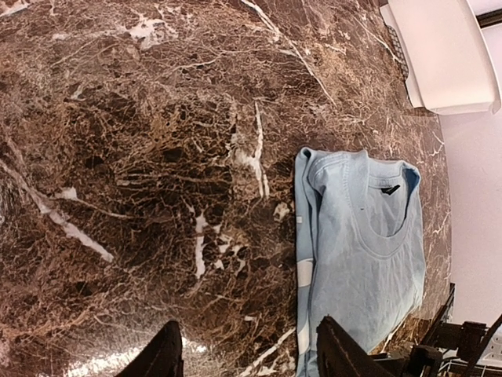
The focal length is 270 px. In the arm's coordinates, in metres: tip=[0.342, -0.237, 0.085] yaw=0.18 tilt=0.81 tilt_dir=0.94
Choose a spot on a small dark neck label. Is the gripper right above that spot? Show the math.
Small dark neck label: at (389, 190)
Going straight down, the gripper lands at: (178, 292)
Gap right in the picture: about 0.221 m
Gap up in the picture: about 0.068 m
Picture right, in the arm's axes = (cos(yaw), sin(yaw)) = (cos(0.18), sin(0.18)) = (0.984, 0.179)
Picture up, in the arm's axes = (-sin(yaw), cos(yaw)) = (-0.179, 0.984)
Move = gap right * picture right + gap up * picture up = 0.221 * (0.984, 0.179) + 0.068 * (-0.179, 0.984) = (0.205, 0.106) m
Target = tip + move = (0.342, -0.237) + (0.205, 0.106) = (0.547, -0.131) m
Length of the move = sqrt(0.205^2 + 0.106^2) = 0.231 m
Lined up (within 0.02 m)? 0.231 >= 0.02, so no
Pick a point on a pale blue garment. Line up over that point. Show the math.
Pale blue garment: at (361, 262)
Going straight down, the gripper lands at: (178, 292)
Gap right in the picture: about 0.165 m
Gap up in the picture: about 0.000 m
Picture right, in the arm's axes = (cos(yaw), sin(yaw)) = (cos(0.18), sin(0.18)) = (0.984, 0.179)
Picture up, in the arm's axes = (-sin(yaw), cos(yaw)) = (-0.179, 0.984)
Move = gap right * picture right + gap up * picture up = 0.165 * (0.984, 0.179) + 0.000 * (-0.179, 0.984) = (0.162, 0.030) m
Target = tip + move = (0.342, -0.237) + (0.162, 0.030) = (0.504, -0.207) m
Length of the move = sqrt(0.162^2 + 0.030^2) = 0.165 m
Lined up to begin with (within 0.02 m)? 0.165 >= 0.02, so no
